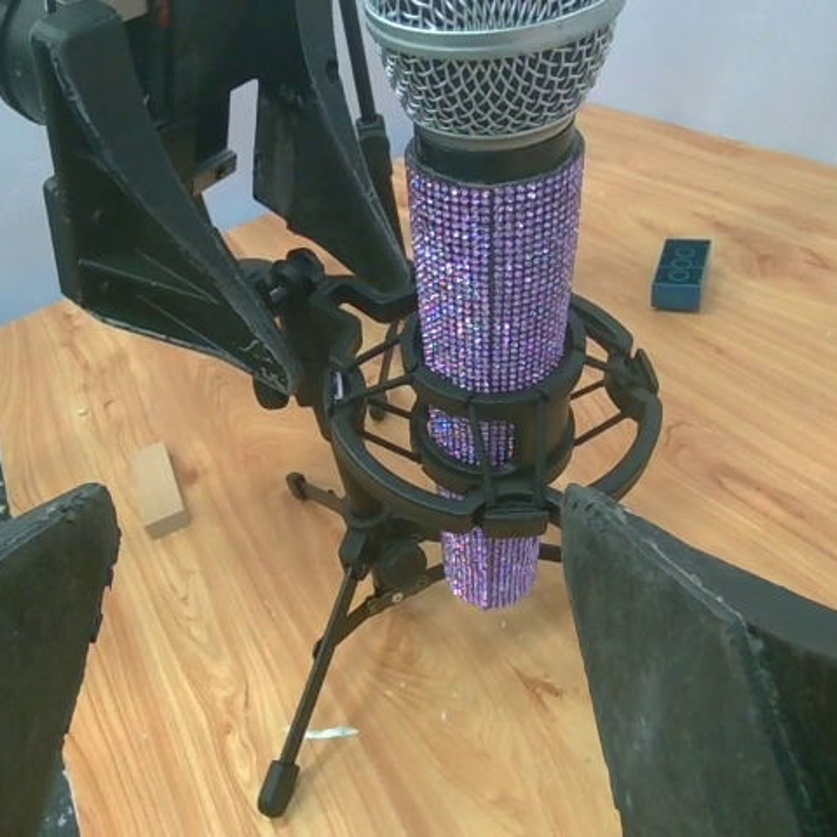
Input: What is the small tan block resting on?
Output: The wood-grain table
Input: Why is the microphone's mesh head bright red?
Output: It isn't red; it's silver.
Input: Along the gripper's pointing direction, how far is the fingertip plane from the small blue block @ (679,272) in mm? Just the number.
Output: 325
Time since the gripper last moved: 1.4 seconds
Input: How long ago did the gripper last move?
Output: 1.4 seconds
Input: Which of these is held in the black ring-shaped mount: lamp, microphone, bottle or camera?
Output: Microphone
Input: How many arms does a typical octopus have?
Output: Eight arms
